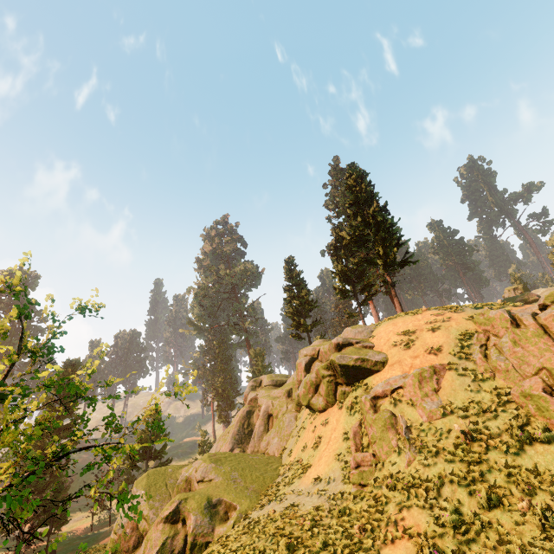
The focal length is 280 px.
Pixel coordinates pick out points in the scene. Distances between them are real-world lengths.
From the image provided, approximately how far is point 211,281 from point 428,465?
6377 centimetres

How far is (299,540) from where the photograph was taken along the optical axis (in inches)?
405

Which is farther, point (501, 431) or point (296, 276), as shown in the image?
point (296, 276)

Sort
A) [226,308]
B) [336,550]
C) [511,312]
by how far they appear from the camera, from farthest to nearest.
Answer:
[226,308]
[511,312]
[336,550]

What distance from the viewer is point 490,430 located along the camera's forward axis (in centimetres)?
998

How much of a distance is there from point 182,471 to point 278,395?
11.1 meters

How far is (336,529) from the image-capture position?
10.0 metres

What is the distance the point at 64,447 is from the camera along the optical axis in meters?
5.94

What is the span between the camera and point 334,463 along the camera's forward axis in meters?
13.8

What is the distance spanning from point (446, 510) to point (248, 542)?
25.7 feet

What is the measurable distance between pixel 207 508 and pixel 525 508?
1447cm

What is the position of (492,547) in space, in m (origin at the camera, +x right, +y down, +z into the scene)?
(5.69, 7.13, 7.30)

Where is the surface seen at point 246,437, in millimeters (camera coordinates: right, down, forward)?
(-3285, 17164, 29609)

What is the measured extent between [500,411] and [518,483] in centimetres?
270

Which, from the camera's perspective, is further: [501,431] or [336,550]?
[501,431]

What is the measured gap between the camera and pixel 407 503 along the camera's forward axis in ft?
31.3

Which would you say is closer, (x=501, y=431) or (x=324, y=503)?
(x=501, y=431)

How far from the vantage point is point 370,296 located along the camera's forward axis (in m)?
32.2

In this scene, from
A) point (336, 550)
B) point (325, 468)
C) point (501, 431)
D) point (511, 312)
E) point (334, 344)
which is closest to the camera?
point (336, 550)

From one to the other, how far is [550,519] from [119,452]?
10328 mm

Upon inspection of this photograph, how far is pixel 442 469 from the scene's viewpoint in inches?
387

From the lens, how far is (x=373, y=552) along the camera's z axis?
8.60 metres

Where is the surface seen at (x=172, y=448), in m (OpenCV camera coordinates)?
(-26.50, 43.65, 70.38)
